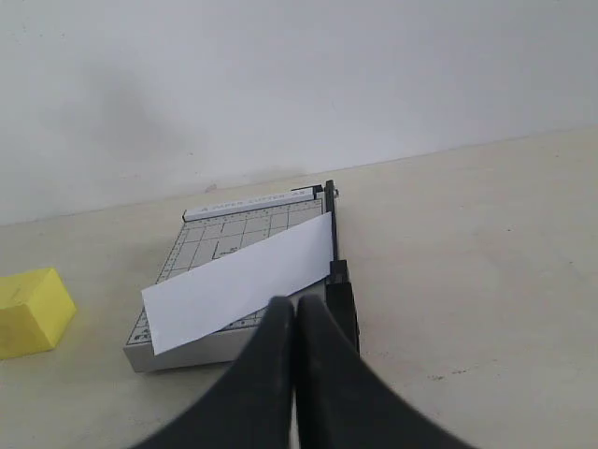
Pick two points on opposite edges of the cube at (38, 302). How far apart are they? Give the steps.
Physical size ≈ 8.4 cm
Opposite edges: (38, 269), (38, 353)
Apparent size = 353 - 269 = 84 px
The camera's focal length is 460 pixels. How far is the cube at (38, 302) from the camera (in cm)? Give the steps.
Distance from the camera = focal length * physical size / apparent size = 460 * 8.4 / 84 = 46.0 cm
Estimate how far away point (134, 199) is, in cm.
74.3
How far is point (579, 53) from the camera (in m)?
0.588
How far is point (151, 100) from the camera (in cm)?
65.5
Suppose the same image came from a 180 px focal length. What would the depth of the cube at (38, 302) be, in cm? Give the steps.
Distance from the camera = focal length * physical size / apparent size = 180 * 8.4 / 84 = 18.0 cm
